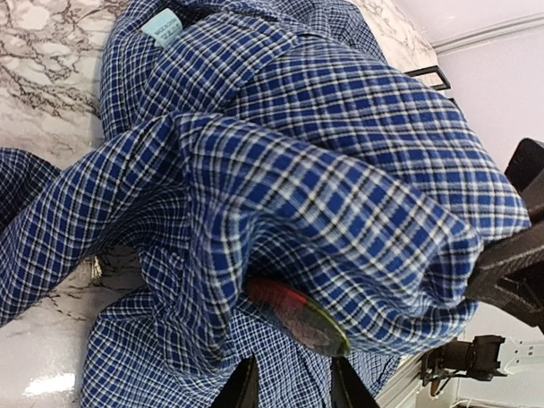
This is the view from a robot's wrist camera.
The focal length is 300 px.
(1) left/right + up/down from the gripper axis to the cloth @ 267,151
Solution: 0.7 centimeters left; 7.0 centimeters up
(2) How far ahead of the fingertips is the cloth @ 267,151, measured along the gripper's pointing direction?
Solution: 1.1 centimeters
